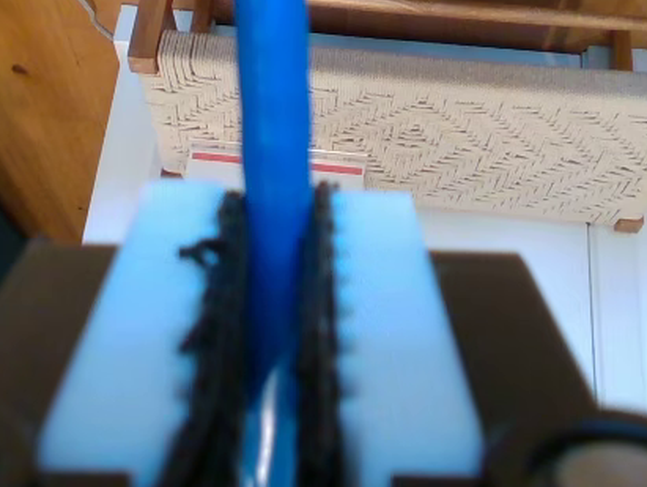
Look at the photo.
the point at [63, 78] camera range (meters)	2.13
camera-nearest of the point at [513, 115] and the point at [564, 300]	point at [513, 115]
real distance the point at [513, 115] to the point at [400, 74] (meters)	0.18
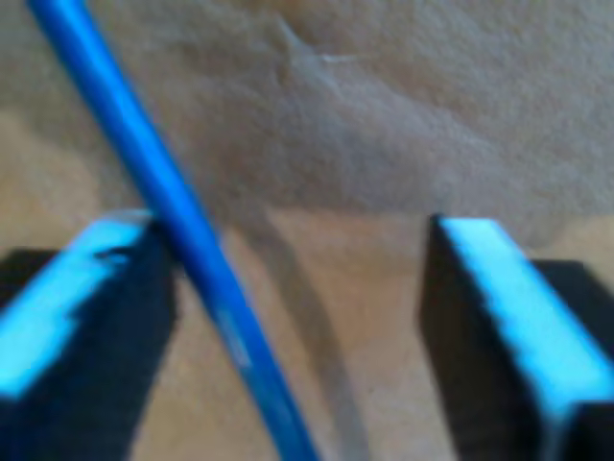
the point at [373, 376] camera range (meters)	0.16
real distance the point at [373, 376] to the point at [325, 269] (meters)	0.03
